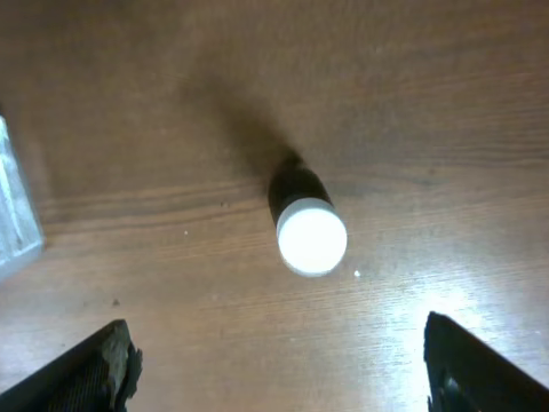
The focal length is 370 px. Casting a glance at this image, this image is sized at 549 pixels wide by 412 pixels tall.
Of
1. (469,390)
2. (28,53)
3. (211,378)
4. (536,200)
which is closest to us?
(469,390)

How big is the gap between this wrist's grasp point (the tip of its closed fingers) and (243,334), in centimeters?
21.2

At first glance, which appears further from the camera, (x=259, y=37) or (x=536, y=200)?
(x=536, y=200)

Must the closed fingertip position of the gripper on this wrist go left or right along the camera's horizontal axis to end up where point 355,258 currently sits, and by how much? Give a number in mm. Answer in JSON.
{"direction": "right", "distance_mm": 64}

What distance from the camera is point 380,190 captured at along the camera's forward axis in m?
0.272

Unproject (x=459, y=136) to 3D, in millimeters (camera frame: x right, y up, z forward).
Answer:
(130, 49, 265)

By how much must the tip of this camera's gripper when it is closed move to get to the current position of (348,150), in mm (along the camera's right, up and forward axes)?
(55, 74, 171)

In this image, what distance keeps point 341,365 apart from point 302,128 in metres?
0.190

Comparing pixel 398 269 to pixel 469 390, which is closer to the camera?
pixel 469 390

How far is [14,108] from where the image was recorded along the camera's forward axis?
25.7 cm

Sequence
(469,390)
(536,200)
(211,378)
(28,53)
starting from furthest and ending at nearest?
(211,378), (536,200), (28,53), (469,390)

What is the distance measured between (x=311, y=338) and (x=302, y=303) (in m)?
0.031

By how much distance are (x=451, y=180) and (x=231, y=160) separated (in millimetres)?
159

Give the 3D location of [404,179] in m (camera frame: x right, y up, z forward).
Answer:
(0.093, 0.019, 0.270)

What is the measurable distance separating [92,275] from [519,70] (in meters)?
0.343

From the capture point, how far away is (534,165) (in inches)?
10.62

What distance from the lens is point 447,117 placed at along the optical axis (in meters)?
0.262

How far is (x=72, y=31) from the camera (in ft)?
0.812

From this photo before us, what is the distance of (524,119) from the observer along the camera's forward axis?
0.263m

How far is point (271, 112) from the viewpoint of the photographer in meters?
0.260

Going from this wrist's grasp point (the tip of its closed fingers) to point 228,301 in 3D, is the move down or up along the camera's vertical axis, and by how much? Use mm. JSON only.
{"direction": "down", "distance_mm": 40}

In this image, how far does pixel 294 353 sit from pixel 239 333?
0.154ft

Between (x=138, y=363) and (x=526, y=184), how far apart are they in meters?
0.326

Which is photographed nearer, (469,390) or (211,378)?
(469,390)

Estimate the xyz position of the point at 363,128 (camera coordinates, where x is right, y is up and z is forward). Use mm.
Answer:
(62, 54, 263)

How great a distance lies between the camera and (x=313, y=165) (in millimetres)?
267

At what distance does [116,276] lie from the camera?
0.283 m
